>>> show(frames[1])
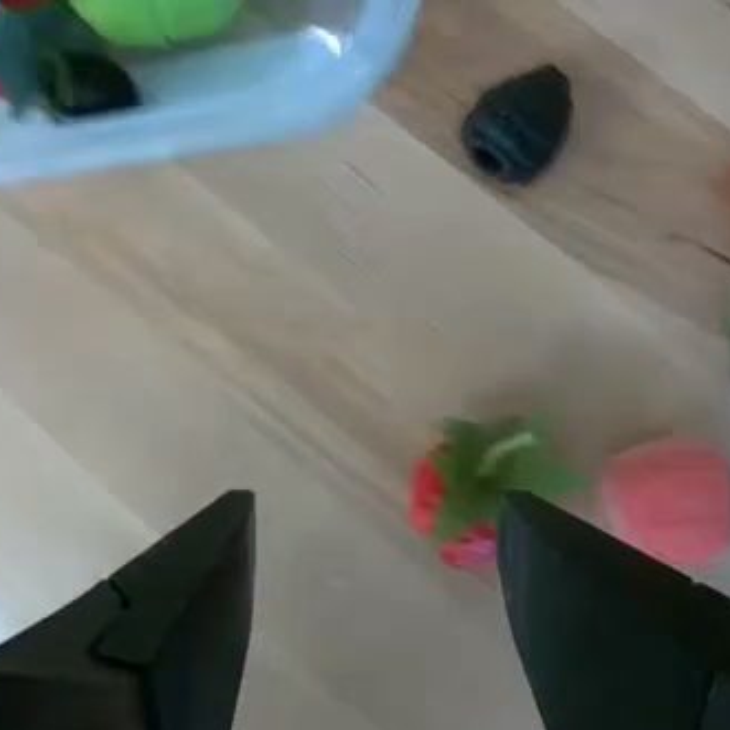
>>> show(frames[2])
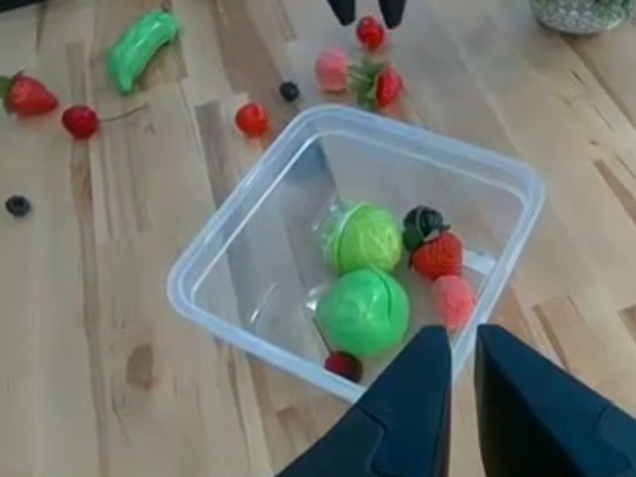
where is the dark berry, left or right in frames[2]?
Left.
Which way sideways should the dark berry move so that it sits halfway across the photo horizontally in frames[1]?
Left.
